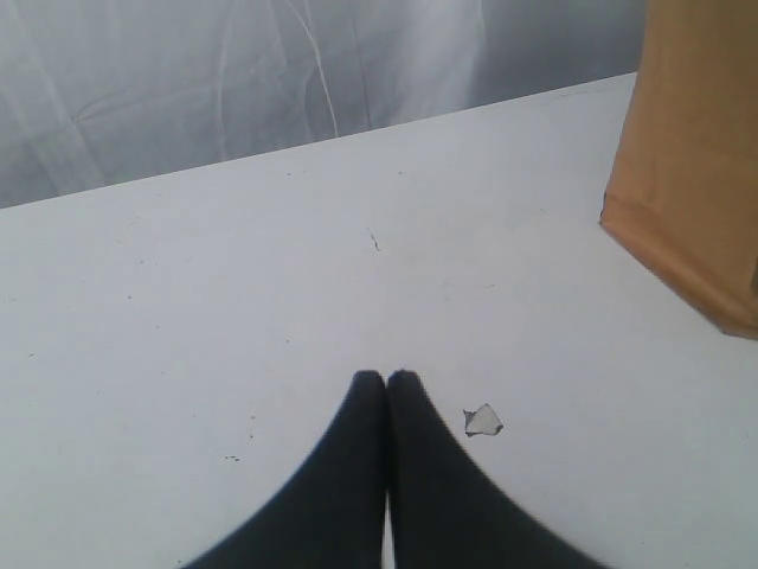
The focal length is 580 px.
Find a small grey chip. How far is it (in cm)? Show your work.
Position in the image: (482, 421)
Edge pixels: (465, 422), (498, 419)
Size in the image = √((498 − 465)² + (422 − 419)²) = 33 px
Physical size ≈ 1.8 cm
Depth = focal length × physical size ÷ size in the image = 580 × 1.8 ÷ 33 = 31.6 cm
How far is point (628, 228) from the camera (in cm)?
43.0
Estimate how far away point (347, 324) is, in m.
0.413
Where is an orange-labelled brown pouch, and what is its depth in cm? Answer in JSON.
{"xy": [680, 208], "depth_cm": 36.4}
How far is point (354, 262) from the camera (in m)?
0.478
